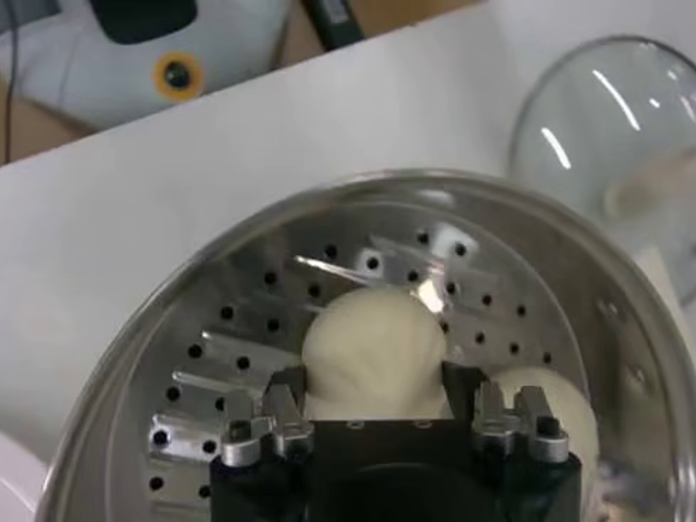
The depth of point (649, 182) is 42.9 centimeters.
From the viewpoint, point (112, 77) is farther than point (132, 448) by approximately 58.5 centimeters.
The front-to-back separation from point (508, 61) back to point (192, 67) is 39.2 centimeters.
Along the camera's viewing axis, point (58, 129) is 95.2 centimeters out.
